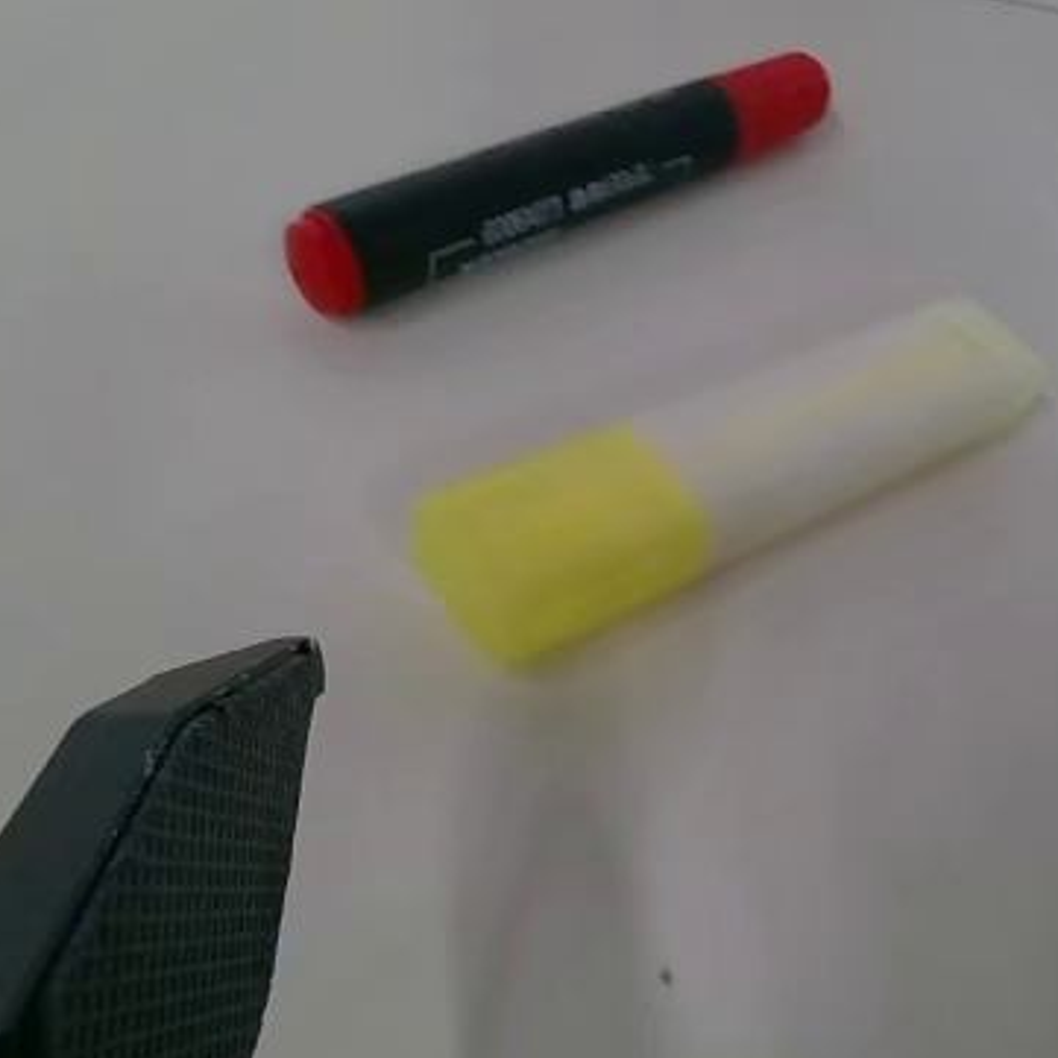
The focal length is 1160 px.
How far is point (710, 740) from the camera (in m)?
0.157
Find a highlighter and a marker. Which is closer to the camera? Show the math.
Highlighter: at (722, 473), depth ≈ 16.6 cm
Marker: at (561, 180), depth ≈ 20.4 cm
Depths: 16.6 < 20.4
Closer: highlighter
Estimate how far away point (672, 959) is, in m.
0.138
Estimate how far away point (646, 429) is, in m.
0.172
